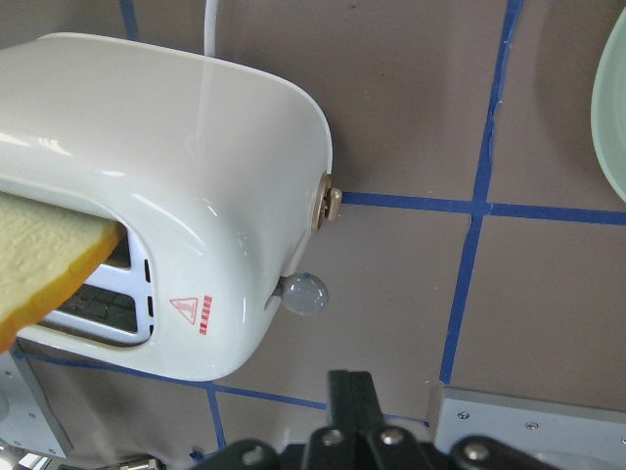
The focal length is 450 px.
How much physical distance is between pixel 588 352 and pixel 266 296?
11.64 inches

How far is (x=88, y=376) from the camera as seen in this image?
0.54 meters

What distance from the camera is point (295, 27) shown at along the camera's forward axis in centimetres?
28.4

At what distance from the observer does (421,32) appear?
27.0cm

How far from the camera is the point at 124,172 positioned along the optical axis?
18.2 cm

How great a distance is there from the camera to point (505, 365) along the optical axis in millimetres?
393

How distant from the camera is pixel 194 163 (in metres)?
0.19

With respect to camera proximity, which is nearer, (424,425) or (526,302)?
(526,302)

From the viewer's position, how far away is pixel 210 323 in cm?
20.4

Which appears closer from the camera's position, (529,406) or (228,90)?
(228,90)

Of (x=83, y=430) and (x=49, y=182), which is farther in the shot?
(x=83, y=430)

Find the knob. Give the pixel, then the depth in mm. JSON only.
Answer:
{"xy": [302, 293], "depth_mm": 220}

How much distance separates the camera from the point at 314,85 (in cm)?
30.0

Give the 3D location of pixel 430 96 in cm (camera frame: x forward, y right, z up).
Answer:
(28.8, 7.1, 8.6)

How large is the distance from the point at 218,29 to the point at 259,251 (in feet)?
0.56

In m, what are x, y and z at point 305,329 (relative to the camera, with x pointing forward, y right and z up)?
(0.422, -0.012, -0.091)

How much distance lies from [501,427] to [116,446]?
49.9 cm

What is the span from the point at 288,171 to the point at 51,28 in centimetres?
22.3
